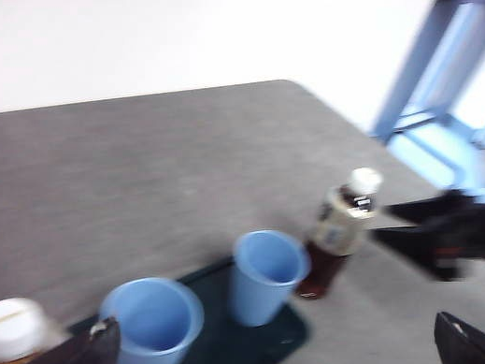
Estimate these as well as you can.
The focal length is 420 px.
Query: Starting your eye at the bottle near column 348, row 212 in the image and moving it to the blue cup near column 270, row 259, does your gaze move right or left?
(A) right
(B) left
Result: B
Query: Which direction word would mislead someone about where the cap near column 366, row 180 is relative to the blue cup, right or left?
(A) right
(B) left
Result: B
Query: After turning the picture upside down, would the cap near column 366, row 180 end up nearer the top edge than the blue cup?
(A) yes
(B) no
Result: B
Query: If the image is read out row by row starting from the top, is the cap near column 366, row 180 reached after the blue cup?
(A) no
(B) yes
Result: A
